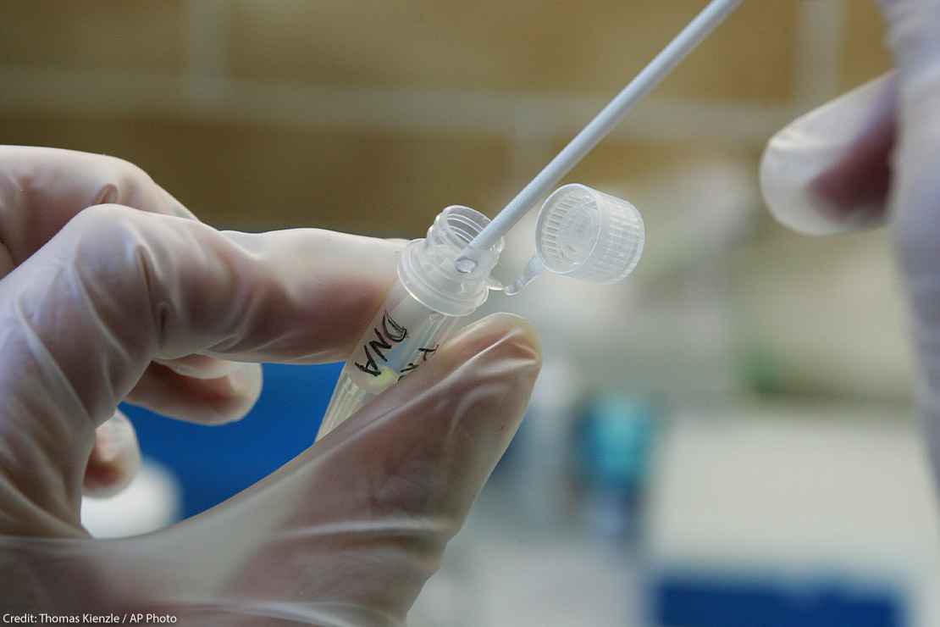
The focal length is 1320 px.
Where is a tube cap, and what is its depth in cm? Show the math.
Position in the image: (586, 238)
Edge pixels: (506, 288), (642, 223)
Size in pixels = √((642 - 506)² + (288 - 223)²) = 151 px
Physical size ≈ 1.8 cm
Depth = focal length · physical size / size in pixels = 1320 · 1.8 / 151 = 15.7 cm
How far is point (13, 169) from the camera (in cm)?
18.0
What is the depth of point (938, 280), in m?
0.14
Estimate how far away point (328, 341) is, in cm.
17.3
